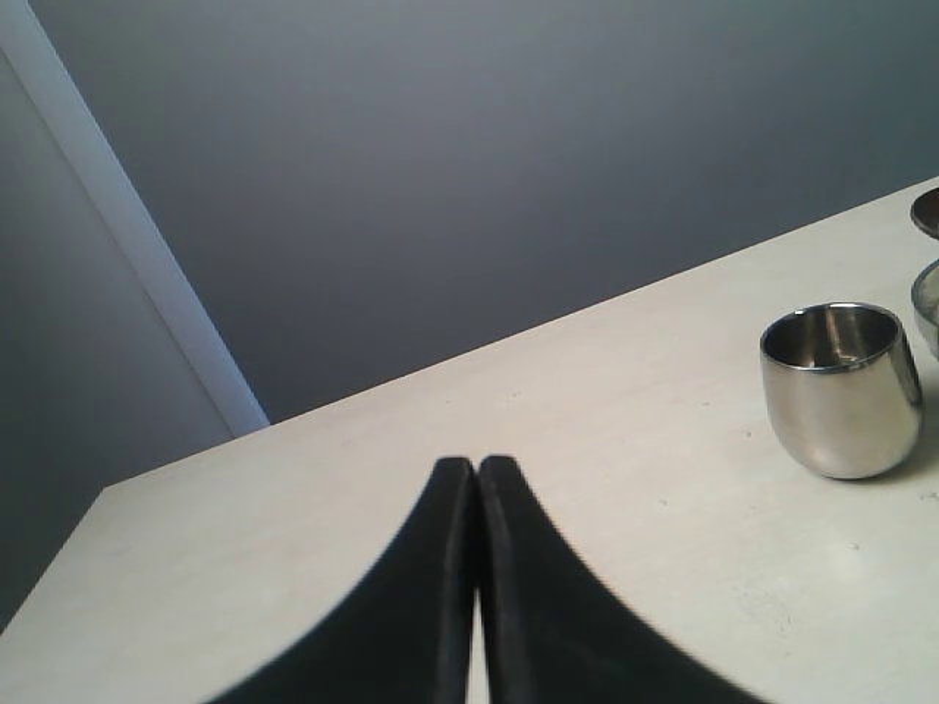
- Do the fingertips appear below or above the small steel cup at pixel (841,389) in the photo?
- below
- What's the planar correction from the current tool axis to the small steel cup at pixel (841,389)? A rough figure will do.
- 19 centimetres right, then 9 centimetres down
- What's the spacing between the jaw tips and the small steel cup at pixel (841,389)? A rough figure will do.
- about 32 centimetres
